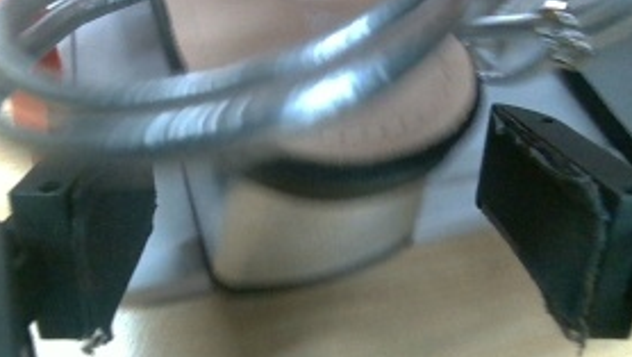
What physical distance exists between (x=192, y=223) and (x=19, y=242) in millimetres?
53

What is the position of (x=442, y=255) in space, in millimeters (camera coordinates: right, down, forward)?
(33, 20, 136)

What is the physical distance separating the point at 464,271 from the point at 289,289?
0.154 feet

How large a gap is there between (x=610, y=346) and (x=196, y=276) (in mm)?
105

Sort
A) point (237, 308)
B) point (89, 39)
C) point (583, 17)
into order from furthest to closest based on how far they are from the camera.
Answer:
1. point (89, 39)
2. point (237, 308)
3. point (583, 17)

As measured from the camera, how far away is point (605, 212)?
0.238 ft

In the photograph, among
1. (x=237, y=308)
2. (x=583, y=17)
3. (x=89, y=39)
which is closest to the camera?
(x=583, y=17)

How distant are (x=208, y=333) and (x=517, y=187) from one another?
0.249ft

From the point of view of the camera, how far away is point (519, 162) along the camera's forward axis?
89 millimetres

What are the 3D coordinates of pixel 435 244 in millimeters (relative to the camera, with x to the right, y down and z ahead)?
(32, 18, 137)

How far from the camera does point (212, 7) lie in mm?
85

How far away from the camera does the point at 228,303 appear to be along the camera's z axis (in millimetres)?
122

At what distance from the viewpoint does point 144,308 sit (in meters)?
0.118

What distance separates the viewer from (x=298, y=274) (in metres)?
0.121

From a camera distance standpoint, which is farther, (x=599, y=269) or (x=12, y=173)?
(x=12, y=173)

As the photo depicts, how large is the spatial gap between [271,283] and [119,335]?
37mm

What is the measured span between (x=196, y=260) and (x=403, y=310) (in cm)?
5.3

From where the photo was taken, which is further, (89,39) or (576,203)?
(89,39)

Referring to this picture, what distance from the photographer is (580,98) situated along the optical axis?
0.160 m

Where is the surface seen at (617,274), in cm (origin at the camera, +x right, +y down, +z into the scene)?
(4.2, 1.3, 7.3)

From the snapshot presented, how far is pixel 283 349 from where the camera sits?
0.390 ft

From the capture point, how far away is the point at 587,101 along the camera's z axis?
0.159m

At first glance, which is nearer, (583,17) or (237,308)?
(583,17)
